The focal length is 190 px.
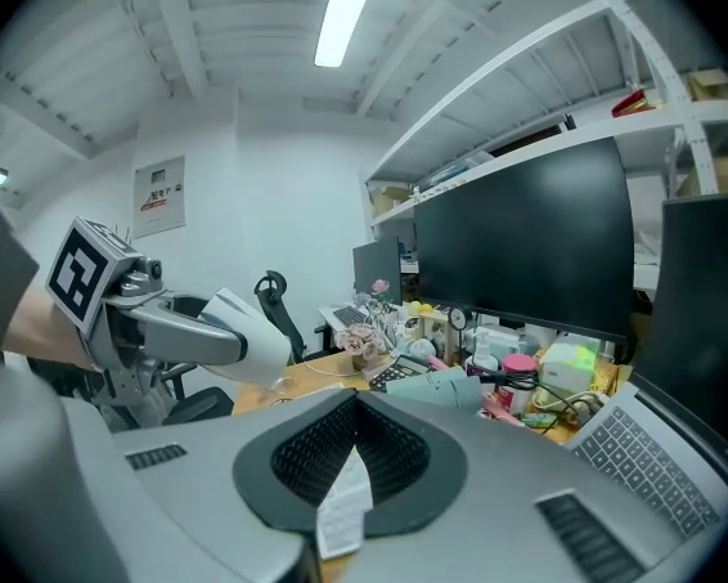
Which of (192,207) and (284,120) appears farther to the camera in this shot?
(284,120)

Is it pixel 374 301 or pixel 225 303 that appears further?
pixel 374 301

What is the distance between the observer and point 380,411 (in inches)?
3.30

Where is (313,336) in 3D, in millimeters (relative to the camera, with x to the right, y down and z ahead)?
(-445, 396, 1646)

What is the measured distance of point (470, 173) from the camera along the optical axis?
715mm

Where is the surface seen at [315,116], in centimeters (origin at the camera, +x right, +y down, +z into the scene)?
(-45.4, -170.1, 148.1)

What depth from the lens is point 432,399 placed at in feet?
1.13

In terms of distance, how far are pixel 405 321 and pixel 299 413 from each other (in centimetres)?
89.6

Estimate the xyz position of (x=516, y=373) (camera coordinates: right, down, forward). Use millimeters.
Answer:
(290, 155, 299)

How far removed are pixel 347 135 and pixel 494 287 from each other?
2005 mm

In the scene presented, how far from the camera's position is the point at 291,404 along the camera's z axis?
83 mm

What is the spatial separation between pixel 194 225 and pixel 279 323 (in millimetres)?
1043

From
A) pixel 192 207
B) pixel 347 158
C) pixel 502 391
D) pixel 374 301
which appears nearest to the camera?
pixel 502 391

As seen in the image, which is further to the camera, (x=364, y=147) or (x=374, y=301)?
(x=364, y=147)

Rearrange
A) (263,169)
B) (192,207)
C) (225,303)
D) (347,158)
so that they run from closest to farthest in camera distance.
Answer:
(225,303)
(192,207)
(263,169)
(347,158)

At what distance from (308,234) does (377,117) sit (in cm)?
159.5

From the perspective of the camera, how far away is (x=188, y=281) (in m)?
1.11

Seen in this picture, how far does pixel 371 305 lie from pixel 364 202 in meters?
1.38

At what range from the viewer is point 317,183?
5.122ft

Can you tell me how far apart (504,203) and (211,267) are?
1.65 m

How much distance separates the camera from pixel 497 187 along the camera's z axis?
38.3 centimetres

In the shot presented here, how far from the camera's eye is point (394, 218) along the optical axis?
4.882 feet

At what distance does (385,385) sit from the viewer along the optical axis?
0.48 metres
